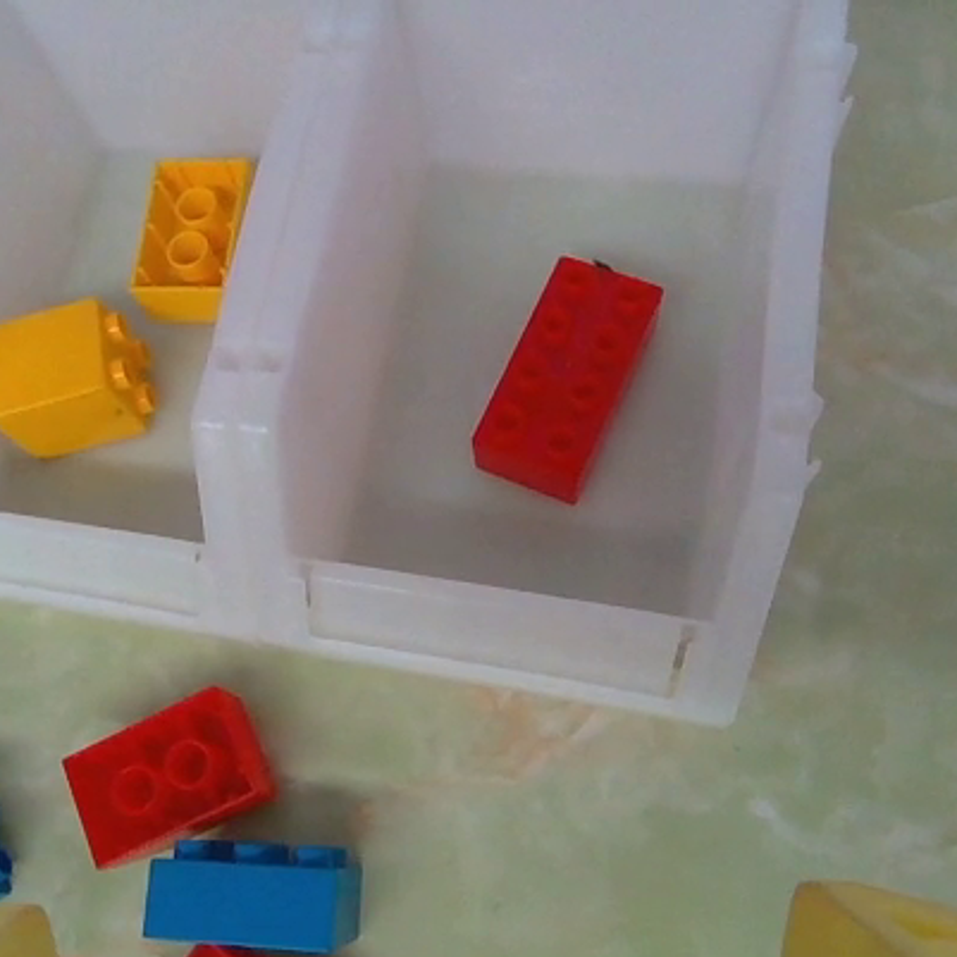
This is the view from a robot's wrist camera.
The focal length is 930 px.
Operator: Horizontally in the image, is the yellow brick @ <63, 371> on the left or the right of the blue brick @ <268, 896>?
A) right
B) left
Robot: B) left
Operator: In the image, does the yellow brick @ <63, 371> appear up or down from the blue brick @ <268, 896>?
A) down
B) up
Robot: B) up
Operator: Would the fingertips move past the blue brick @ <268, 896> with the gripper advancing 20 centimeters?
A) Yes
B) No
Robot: A) Yes
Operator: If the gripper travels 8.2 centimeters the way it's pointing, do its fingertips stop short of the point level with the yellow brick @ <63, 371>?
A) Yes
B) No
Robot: A) Yes
